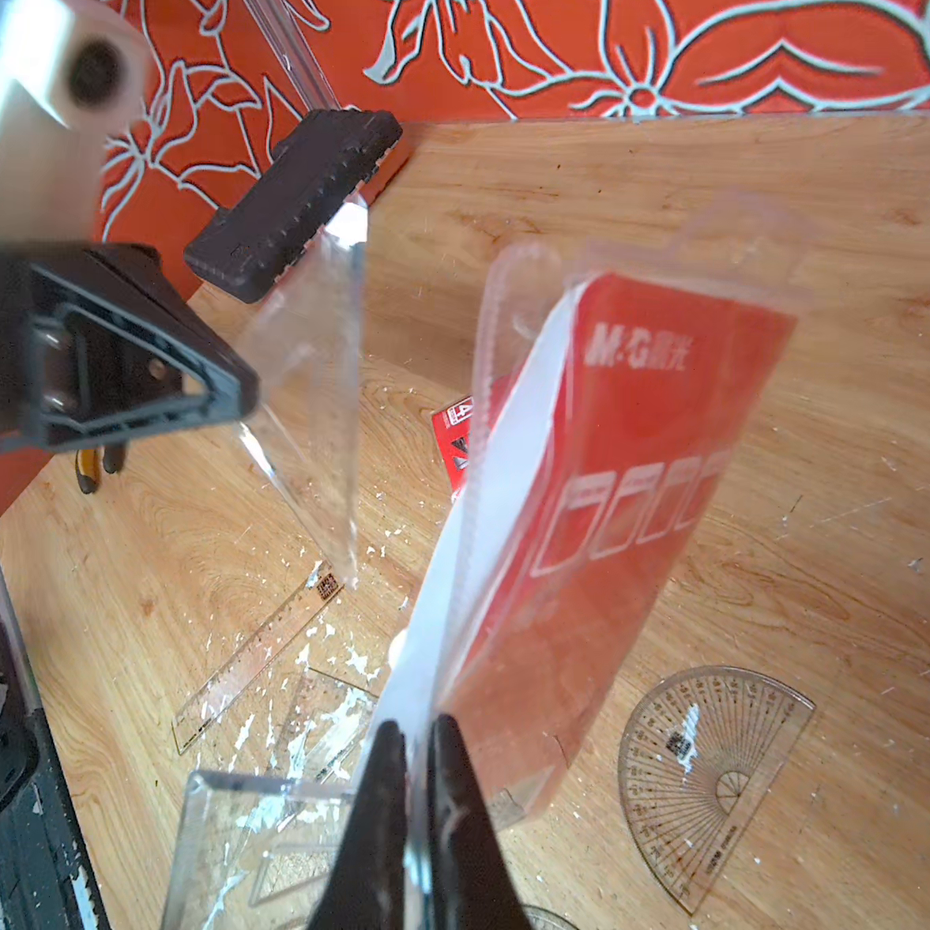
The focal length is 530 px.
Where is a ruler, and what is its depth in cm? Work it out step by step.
Pixel: (711, 734)
Edge pixels: (641, 853), (747, 670)
Size in pixels = √((747 - 641)² + (853 - 670)²) = 211 px
Actual size ≈ 9.2 cm
Depth = focal length · actual size / size in pixels = 530 · 9.2 / 211 = 23.1 cm
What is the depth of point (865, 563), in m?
0.25
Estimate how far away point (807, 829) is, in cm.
21.8
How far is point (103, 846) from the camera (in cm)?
36.1
